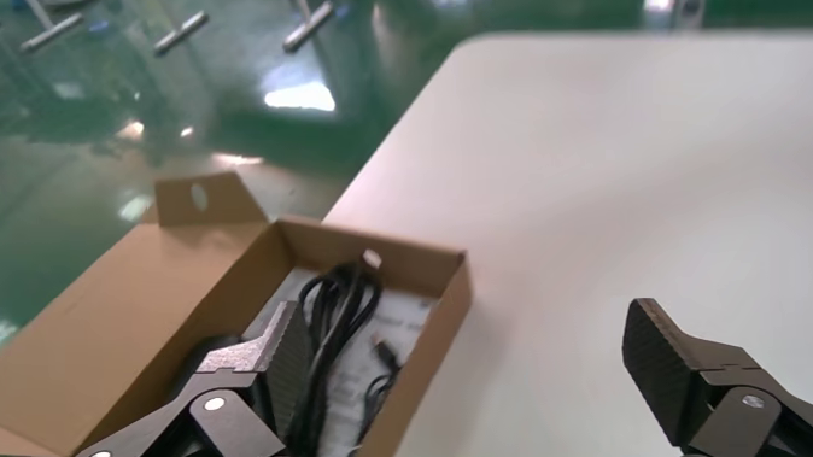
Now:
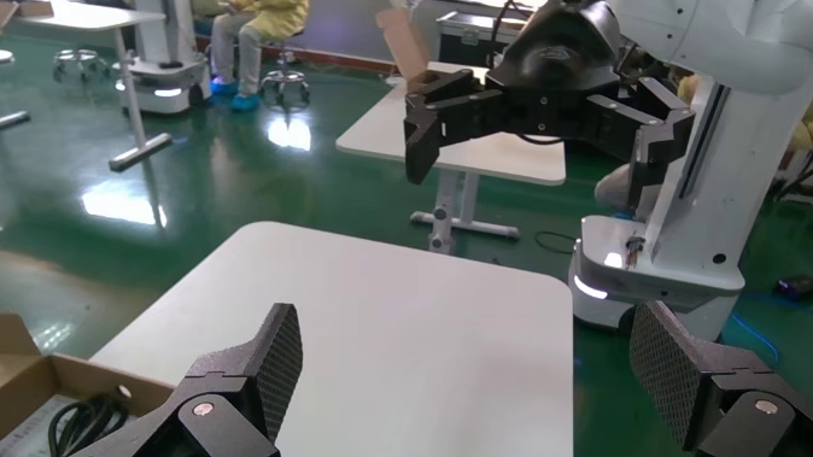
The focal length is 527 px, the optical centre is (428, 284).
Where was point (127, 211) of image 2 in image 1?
[304, 97]
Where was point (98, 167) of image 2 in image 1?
[273, 52]
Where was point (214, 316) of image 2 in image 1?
[452, 159]
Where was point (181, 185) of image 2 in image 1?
[351, 55]
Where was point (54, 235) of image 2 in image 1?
[250, 127]
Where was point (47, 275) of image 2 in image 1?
[252, 166]
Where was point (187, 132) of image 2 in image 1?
[347, 0]
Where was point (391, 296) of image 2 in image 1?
[692, 103]
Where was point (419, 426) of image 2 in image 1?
out of view
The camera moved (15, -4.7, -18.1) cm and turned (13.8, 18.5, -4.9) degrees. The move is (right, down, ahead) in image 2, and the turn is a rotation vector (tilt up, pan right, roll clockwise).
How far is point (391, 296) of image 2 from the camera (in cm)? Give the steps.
In image 1: (692, 103)
Lens distortion: small
Without the rotation = (692, 103) rotated by (-13.8, -18.5, 4.9) degrees = (503, 261)
Parallax in x = 503 - 391 = 112 px
Pixels from centre = 503 - 428 = 75 px
Depth = (focal length * move right - pixels from centre * move ahead) / parallax = (527 * 15 - 75 * (-18.1)) / 112 = (7905 - (-1357.5)) / 112 = 9262.5 / 112 = 82.7 cm
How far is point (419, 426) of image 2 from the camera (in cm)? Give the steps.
In image 1: out of view, so can't triangulate
Depth ≈ 60.5 cm
